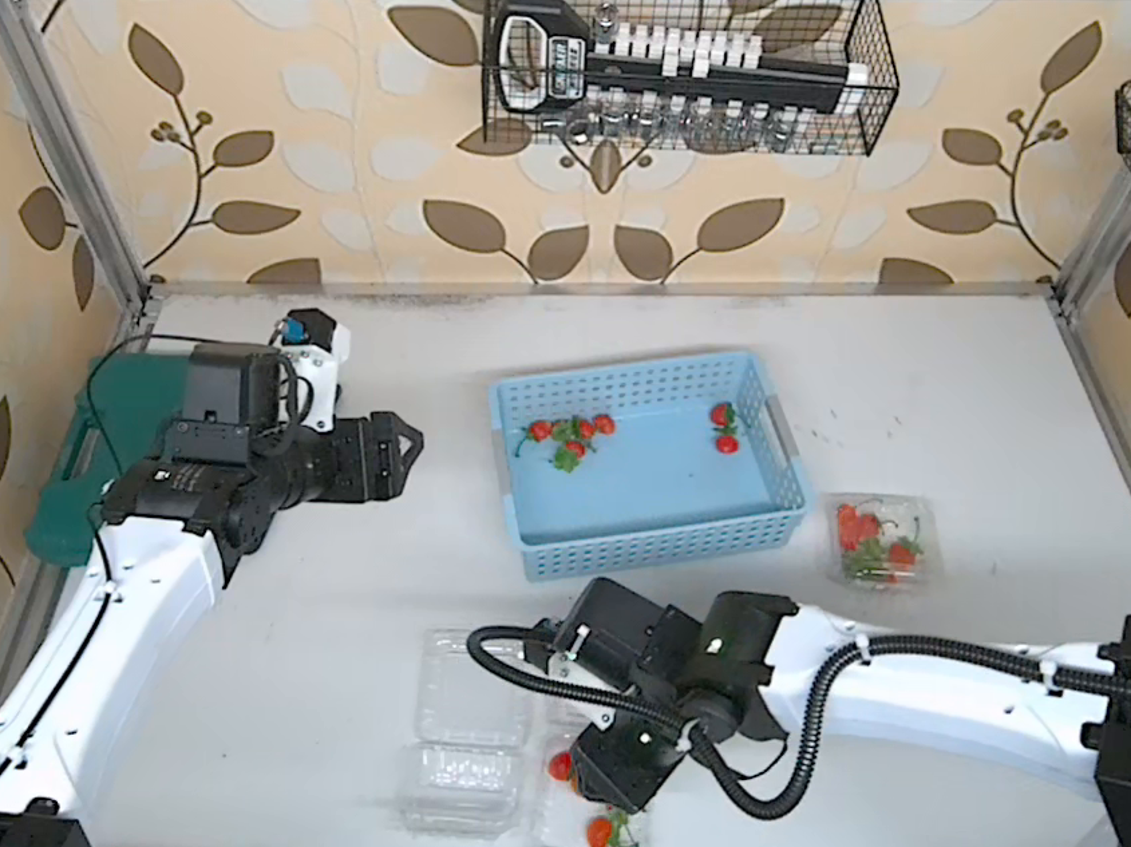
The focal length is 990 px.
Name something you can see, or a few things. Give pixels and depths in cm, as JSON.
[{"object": "black white tool set", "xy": [617, 84], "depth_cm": 88.0}]
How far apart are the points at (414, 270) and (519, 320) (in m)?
0.152
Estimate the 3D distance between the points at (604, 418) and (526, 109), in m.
0.352
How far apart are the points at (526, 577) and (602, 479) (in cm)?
15.6
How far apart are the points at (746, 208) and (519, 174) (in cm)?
27.7
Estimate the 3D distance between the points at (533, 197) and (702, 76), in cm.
35.9
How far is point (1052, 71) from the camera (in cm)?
103.7
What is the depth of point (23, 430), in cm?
102.5
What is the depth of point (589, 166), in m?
1.141
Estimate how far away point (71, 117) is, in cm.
108.6
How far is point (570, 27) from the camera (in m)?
0.825
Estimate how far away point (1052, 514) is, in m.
1.029
